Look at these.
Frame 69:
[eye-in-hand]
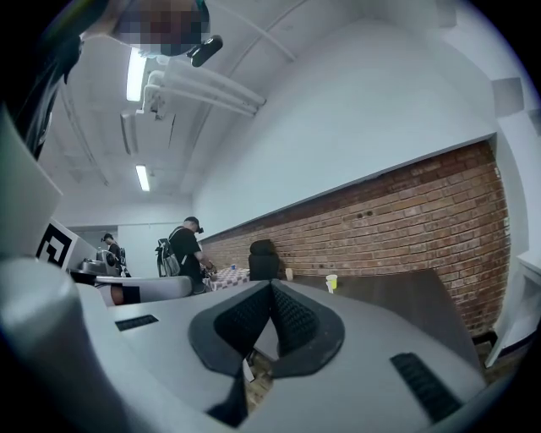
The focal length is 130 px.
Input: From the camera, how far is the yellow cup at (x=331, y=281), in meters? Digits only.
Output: 0.71
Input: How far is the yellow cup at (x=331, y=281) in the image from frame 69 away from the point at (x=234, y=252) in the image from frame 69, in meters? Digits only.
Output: 1.64
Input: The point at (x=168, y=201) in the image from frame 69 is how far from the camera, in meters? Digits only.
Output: 3.28
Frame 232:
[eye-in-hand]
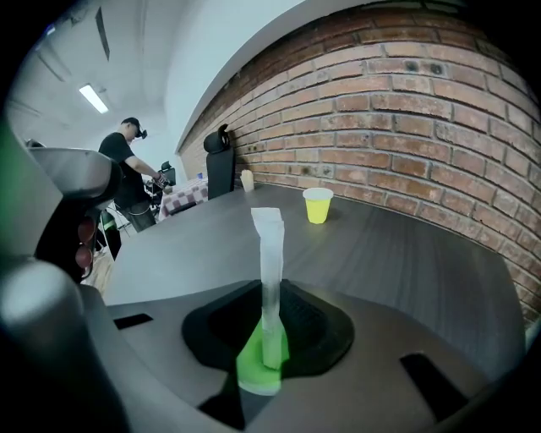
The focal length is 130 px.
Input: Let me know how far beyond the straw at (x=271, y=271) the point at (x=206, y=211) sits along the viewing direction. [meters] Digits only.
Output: 0.39
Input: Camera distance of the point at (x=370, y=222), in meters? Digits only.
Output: 0.29
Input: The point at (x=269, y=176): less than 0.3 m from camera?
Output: no
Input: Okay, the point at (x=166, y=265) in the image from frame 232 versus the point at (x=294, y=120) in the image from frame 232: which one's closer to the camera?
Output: point at (x=166, y=265) in the image from frame 232
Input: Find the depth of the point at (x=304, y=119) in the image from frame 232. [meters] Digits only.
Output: 0.40
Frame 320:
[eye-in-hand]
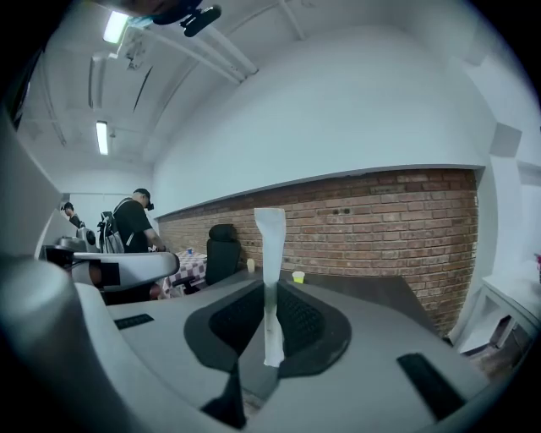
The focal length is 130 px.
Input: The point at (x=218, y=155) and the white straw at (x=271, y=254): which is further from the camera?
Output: point at (x=218, y=155)
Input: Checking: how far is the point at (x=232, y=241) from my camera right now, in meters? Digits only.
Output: 1.10
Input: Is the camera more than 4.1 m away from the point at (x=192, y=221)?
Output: no
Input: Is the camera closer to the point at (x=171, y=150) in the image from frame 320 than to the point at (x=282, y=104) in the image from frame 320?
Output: no
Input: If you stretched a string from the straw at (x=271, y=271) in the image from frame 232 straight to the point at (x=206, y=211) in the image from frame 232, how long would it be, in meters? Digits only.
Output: 0.47
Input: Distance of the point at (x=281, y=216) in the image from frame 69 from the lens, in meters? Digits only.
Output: 1.28
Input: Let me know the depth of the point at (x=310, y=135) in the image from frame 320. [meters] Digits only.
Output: 0.70
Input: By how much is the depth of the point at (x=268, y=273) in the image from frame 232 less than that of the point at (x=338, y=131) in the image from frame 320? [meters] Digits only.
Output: 0.51
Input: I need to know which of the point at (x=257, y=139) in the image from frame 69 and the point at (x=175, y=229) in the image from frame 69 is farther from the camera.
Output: point at (x=257, y=139) in the image from frame 69
